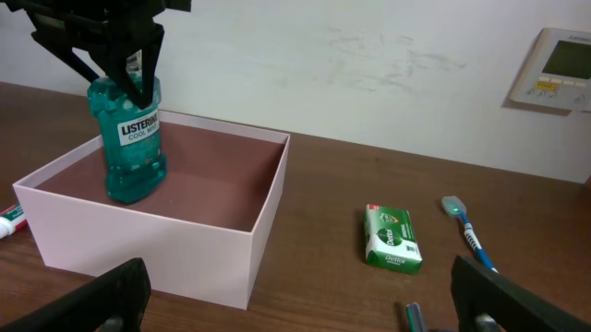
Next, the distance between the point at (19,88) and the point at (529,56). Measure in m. 0.990 m
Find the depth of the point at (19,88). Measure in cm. 62.3 cm
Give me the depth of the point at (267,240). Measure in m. 0.341 m
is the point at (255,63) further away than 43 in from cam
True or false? false
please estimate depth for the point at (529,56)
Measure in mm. 513 mm
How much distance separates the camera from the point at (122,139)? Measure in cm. 29.8 cm
